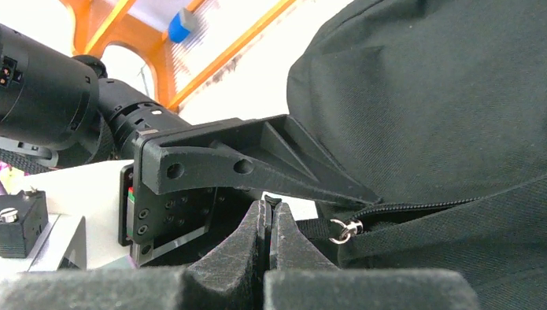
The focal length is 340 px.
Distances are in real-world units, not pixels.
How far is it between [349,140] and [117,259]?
0.17 meters

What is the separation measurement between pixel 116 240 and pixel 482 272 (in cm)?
20.3

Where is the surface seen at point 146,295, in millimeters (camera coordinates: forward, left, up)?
(32, 12, -13)

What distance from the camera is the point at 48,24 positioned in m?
0.64

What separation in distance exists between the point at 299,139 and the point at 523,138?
0.398 feet

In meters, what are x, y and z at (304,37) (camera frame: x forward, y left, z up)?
(0.440, -0.041, 0.151)

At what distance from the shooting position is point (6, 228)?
0.411ft

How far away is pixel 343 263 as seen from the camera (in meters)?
0.22

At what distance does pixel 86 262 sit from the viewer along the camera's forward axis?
169 mm

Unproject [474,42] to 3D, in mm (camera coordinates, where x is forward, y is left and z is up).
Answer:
(210, -127, 71)

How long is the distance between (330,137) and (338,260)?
3.69 inches

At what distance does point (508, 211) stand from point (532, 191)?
15 millimetres

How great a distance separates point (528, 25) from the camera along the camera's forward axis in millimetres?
191

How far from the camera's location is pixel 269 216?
0.401 ft

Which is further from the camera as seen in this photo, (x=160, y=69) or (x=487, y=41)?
(x=160, y=69)

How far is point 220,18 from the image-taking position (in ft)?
1.91

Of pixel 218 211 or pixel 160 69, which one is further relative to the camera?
pixel 160 69

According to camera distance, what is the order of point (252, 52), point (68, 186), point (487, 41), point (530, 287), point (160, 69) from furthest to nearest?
point (160, 69)
point (252, 52)
point (487, 41)
point (530, 287)
point (68, 186)

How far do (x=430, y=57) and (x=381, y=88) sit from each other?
0.04m

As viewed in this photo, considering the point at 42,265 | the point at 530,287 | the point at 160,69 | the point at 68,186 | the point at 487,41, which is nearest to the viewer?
the point at 42,265

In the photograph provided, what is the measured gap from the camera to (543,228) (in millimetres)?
169

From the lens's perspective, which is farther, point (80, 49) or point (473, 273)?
point (80, 49)

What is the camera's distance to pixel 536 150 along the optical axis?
0.567ft
